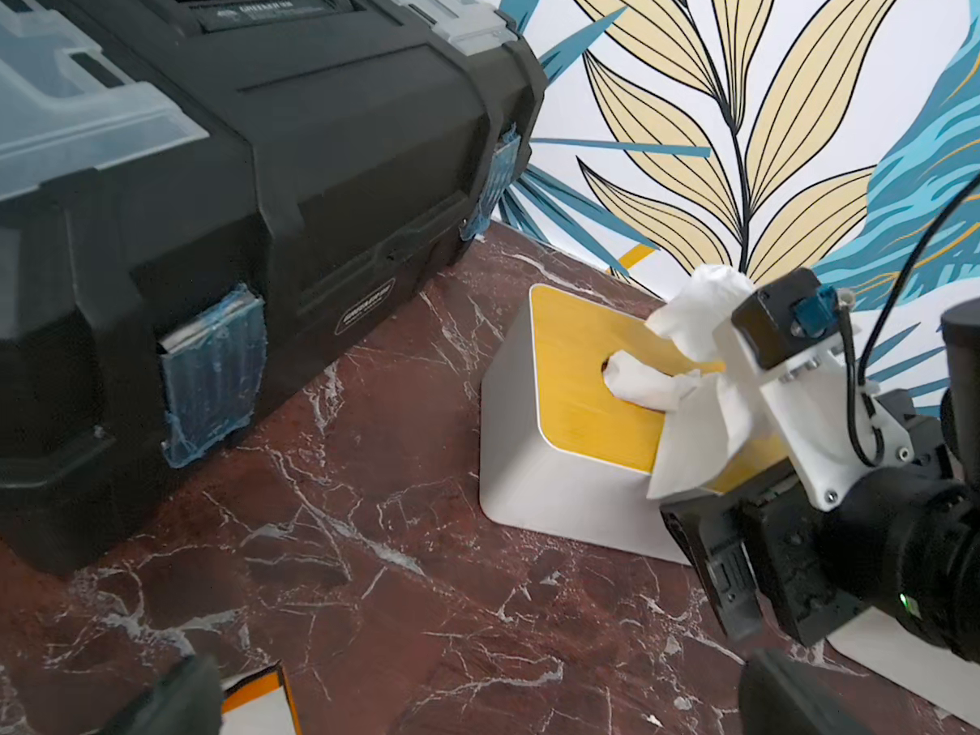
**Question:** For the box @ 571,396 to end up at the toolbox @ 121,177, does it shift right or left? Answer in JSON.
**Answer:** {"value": "left"}

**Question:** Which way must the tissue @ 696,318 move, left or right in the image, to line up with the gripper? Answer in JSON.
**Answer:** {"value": "left"}

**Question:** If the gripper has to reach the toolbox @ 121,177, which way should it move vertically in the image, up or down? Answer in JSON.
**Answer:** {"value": "up"}

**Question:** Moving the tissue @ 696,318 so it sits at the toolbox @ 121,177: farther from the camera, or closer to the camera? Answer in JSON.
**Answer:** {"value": "closer"}

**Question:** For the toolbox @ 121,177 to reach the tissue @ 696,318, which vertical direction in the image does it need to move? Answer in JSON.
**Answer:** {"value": "down"}

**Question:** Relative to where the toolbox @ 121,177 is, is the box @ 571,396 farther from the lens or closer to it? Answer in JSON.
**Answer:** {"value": "farther"}

